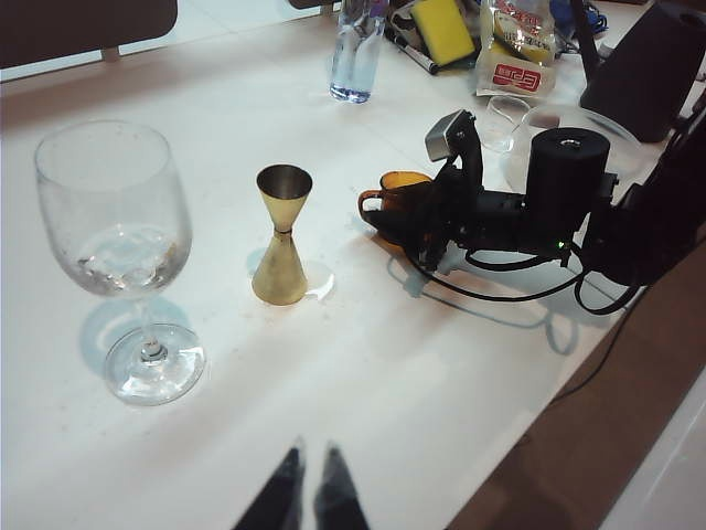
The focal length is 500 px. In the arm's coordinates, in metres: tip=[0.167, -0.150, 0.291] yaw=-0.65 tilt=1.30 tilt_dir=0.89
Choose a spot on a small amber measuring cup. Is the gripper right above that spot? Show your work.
Small amber measuring cup: pixel (399, 199)
Going straight down, the gripper lands: below the picture
Error right in the picture ≈ 0.062 m
Error up in the picture ≈ 0.355 m
Picture right, in the arm's axes = (cos(yaw), sin(yaw)) = (cos(-0.65), sin(-0.65)) = (0.796, -0.605)
Picture up, in the arm's axes = (-sin(yaw), cos(yaw)) = (0.605, 0.796)
Move = error right × picture right + error up × picture up = 0.062 × (0.796, -0.605) + 0.355 × (0.605, 0.796) = (0.264, 0.245) m
Target = tip + move = (0.167, -0.150) + (0.264, 0.245) = (0.431, 0.095) m
Distance to move = √(0.264² + 0.245²) = 0.360 m
Lined up (within 0.02 m)? 0.360 ≥ 0.02, so no
